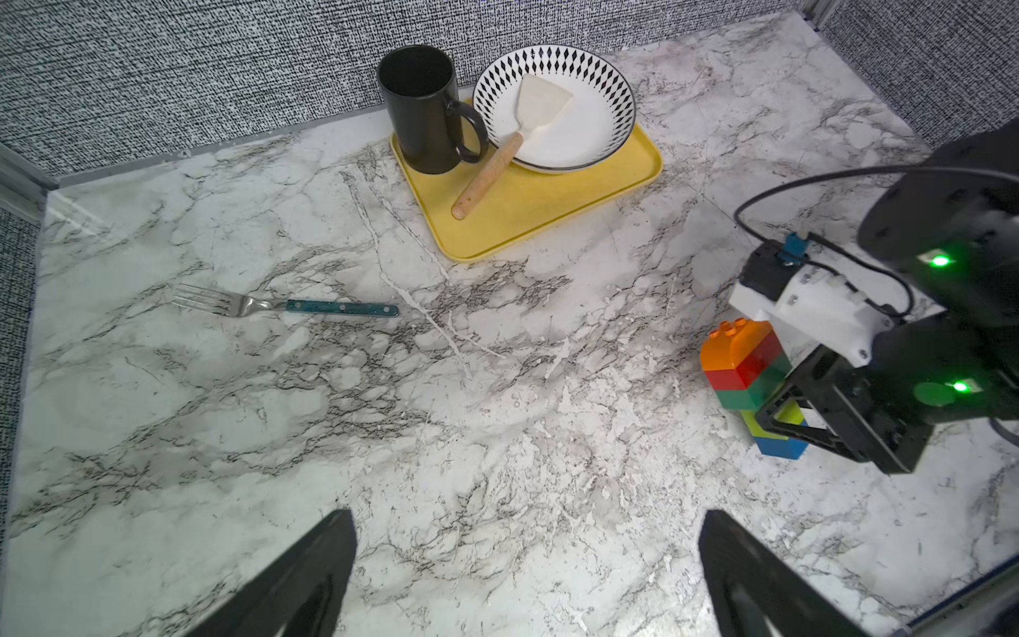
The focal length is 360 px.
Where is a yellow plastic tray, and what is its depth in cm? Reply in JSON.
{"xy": [551, 214], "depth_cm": 42.4}
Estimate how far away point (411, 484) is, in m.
0.319
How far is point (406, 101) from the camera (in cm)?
35.6
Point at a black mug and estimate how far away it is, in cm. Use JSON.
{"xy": [422, 111], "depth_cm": 36.6}
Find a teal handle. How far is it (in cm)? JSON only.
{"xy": [331, 307], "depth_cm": 36.6}
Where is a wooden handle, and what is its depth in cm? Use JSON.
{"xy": [544, 104], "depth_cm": 47.1}
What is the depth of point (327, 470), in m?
0.320
